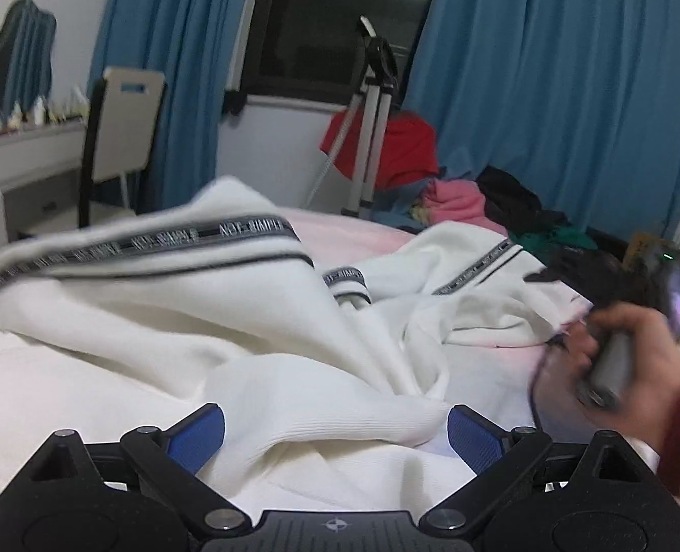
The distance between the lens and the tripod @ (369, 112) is 41.8 in.
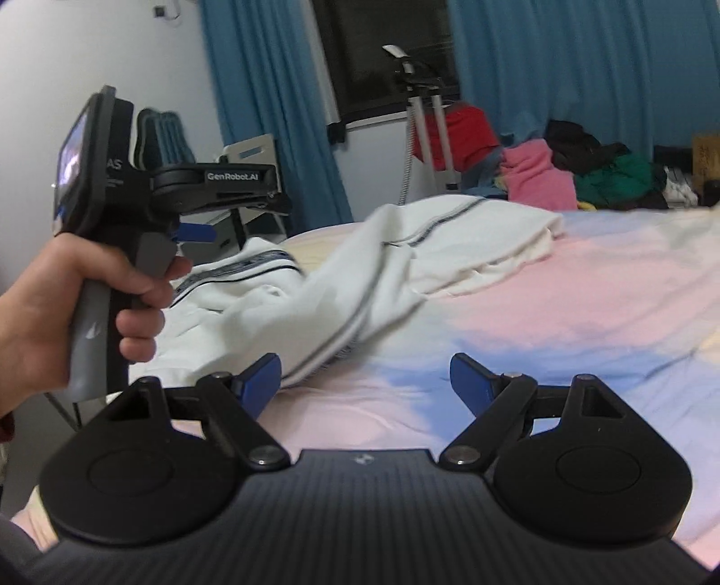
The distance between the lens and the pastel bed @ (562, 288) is 16.6 in.
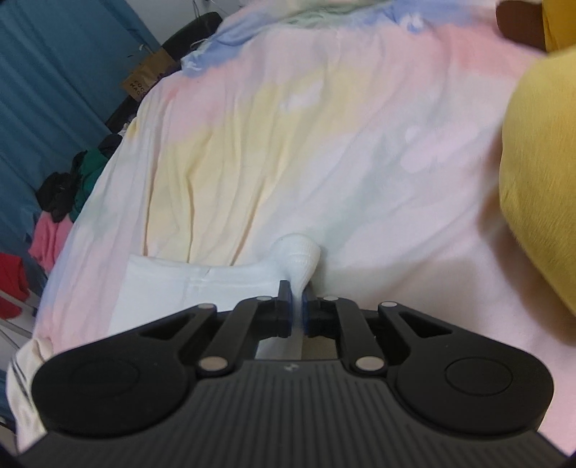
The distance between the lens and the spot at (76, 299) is 11.0 in.
